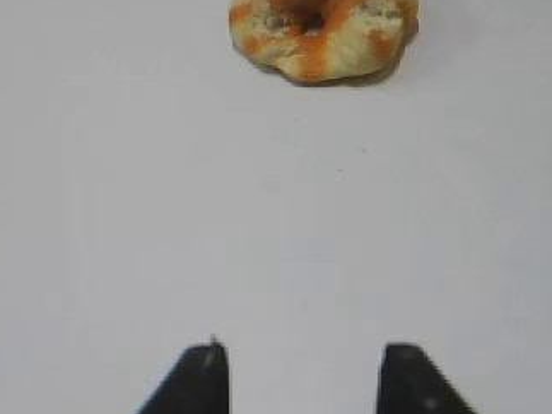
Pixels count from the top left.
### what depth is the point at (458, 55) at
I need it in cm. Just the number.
45.3

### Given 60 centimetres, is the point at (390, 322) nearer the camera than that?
Yep.

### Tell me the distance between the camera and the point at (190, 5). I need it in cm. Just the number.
48.5

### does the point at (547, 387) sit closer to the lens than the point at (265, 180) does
Yep.

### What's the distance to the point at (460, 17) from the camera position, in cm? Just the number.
47.1

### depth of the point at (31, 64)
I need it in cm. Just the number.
46.0

